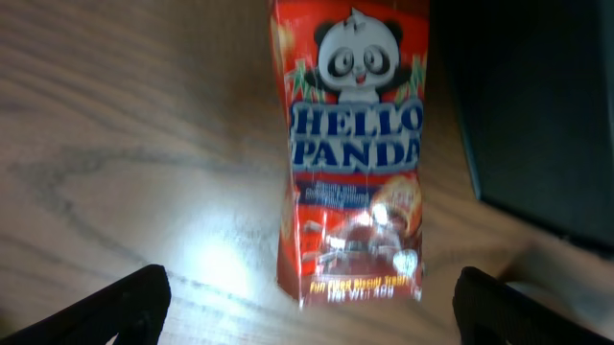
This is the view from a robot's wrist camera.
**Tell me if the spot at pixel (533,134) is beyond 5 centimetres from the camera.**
Yep.

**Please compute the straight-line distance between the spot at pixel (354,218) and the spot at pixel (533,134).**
Somewhere around 7.9 centimetres.

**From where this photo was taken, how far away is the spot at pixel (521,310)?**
That's 6.7 centimetres.

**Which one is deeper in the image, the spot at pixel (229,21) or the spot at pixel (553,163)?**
The spot at pixel (229,21) is farther.

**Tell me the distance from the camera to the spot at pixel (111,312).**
Roughly 7.0 centimetres.

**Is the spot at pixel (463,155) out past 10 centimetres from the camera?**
Yep.

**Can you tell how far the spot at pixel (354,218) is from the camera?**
Roughly 12.2 centimetres.

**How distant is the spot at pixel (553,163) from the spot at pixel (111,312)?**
Looks like 15.1 centimetres.

